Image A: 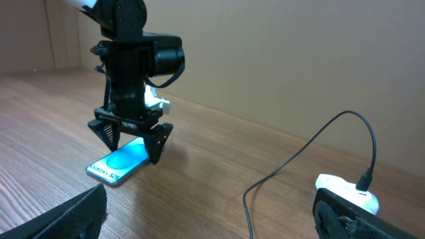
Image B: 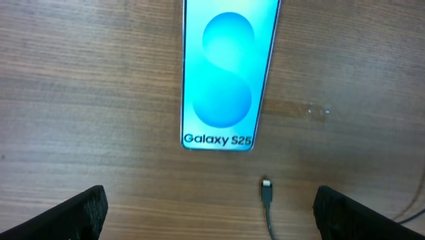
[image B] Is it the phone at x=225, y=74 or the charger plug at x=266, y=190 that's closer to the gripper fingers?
The phone

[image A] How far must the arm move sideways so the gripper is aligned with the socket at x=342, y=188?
Right 20.2 cm

